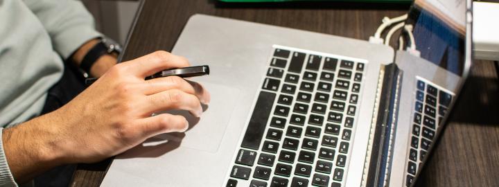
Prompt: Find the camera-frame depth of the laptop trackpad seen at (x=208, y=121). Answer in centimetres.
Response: 87.2 centimetres

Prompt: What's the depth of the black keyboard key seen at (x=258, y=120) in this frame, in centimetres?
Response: 87.3 centimetres

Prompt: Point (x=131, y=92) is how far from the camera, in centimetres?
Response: 85.1 centimetres

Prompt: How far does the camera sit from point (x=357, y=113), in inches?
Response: 34.7 inches

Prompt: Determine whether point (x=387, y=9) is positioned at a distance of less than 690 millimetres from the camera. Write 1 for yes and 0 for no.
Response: 0

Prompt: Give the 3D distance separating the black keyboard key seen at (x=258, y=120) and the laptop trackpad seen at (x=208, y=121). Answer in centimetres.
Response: 6.3 centimetres

